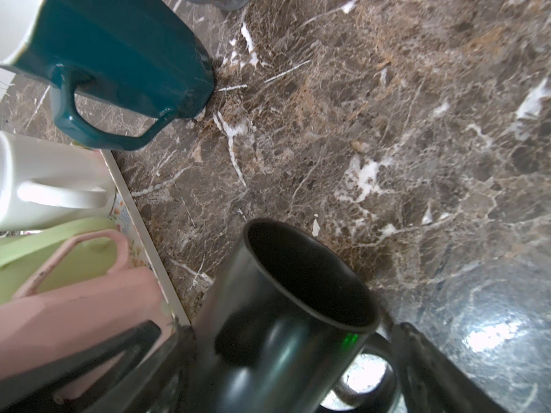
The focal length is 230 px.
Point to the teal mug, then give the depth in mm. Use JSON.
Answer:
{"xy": [116, 54], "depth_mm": 138}

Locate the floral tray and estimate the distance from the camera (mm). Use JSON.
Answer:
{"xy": [137, 229], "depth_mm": 236}

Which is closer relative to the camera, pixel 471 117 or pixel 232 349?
pixel 232 349

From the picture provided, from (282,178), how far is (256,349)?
4.47 inches

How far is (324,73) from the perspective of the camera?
0.536 ft

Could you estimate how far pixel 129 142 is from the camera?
152 millimetres

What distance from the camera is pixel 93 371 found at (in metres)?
0.154

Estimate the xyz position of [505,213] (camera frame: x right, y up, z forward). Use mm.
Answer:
(123, -3, 113)

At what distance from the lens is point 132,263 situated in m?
0.246

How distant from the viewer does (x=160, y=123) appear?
7.08 inches

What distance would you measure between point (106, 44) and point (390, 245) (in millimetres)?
194

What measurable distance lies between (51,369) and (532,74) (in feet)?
0.957

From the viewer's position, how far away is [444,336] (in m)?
0.125

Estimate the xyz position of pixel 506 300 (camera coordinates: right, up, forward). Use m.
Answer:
(0.123, -0.047, 0.112)

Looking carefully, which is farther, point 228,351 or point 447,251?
point 447,251

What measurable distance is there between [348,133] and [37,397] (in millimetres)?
218

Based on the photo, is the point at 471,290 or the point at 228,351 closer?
the point at 228,351

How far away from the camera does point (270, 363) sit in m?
0.088

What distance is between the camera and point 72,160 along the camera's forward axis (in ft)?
0.800
